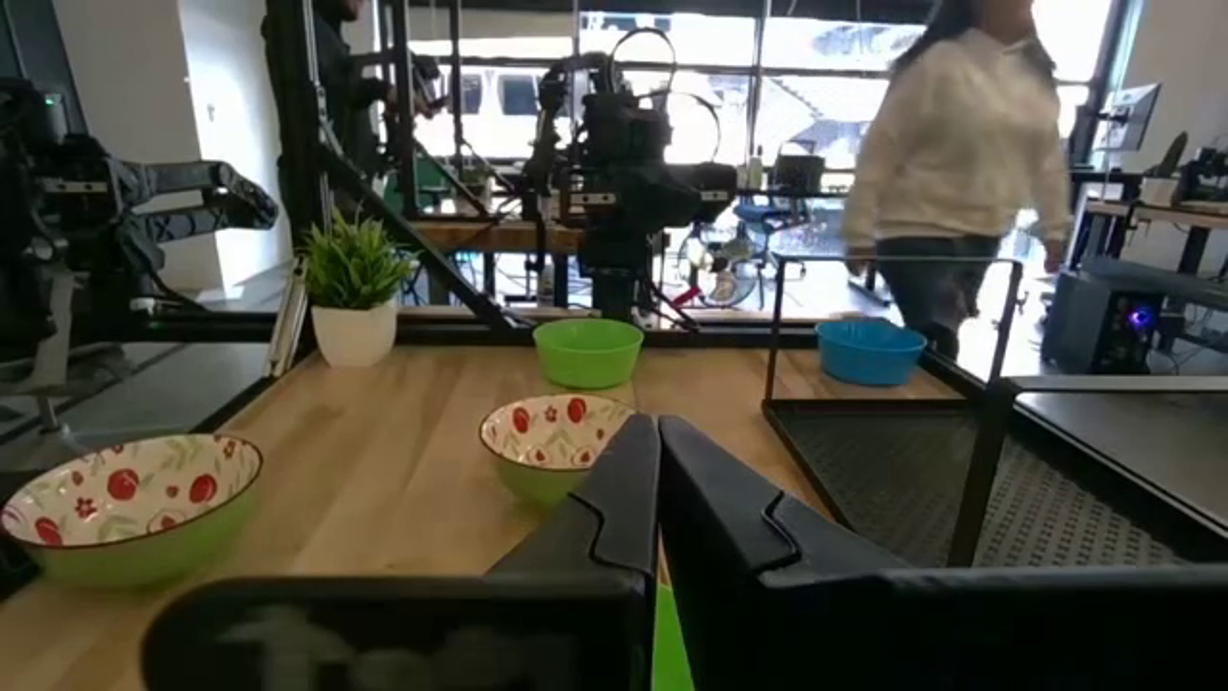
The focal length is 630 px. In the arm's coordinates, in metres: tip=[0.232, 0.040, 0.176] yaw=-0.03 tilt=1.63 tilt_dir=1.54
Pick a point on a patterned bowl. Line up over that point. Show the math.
Patterned bowl: pixel (125, 517)
Where the gripper would land: below the picture
Offset right in the picture ~ -0.319 m
Offset up in the picture ~ 0.242 m
Picture right, in the arm's axes = (cos(yaw), sin(yaw)) = (cos(-0.03), sin(-0.03)) = (1.000, -0.030)
Picture up, in the arm's axes = (-sin(yaw), cos(yaw)) = (0.030, 1.000)
Move = offset right * picture right + offset up * picture up = -0.319 * (1.000, -0.030) + 0.242 * (0.030, 1.000) = (-0.312, 0.252) m
New position = tip + move = (0.232, 0.040) + (-0.312, 0.252) = (-0.080, 0.292) m
Distance to move = sqrt((-0.312)**2 + 0.252**2) = 0.401 m
Lined up before the move (within 0.02 m)? 0.401 >= 0.02, so no
